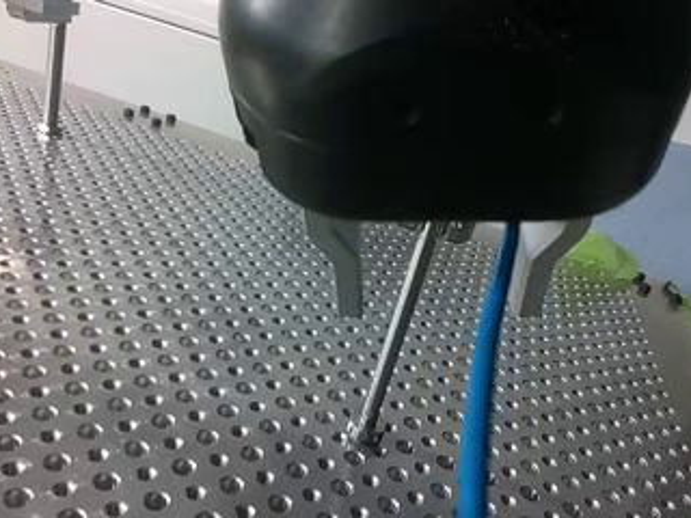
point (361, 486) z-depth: 270 mm
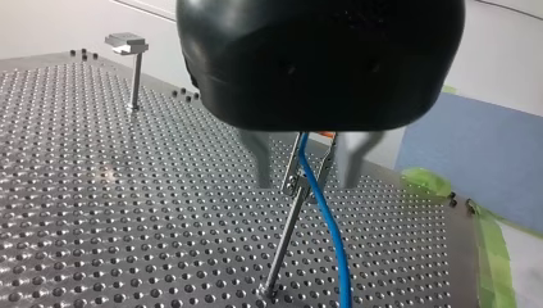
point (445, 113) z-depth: 977 mm
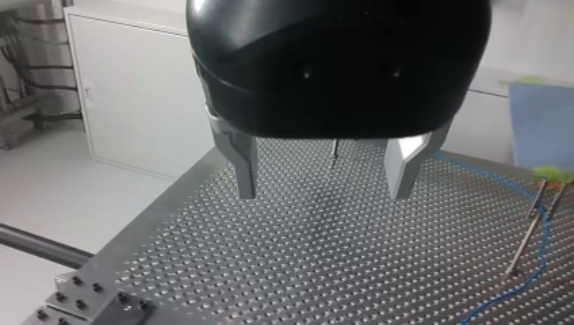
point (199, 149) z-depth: 1809 mm
